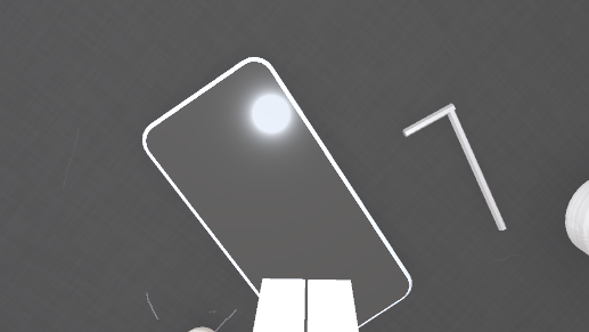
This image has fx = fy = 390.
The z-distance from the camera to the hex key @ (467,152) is 195 millimetres.
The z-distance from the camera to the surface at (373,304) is 203 millimetres.
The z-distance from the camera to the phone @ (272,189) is 187 millimetres.
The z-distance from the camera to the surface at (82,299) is 200 millimetres.
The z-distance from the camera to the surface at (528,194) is 206 millimetres.
